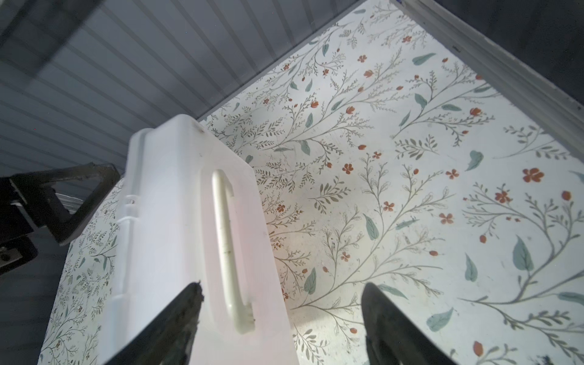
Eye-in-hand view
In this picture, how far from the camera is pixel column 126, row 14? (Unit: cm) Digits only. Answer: 40
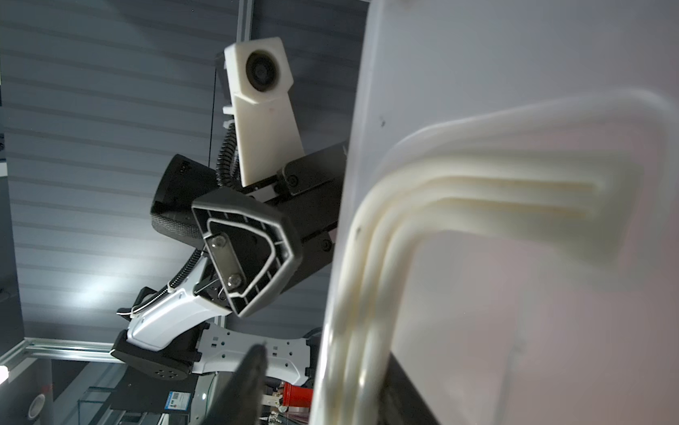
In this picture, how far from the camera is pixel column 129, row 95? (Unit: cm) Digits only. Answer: 63
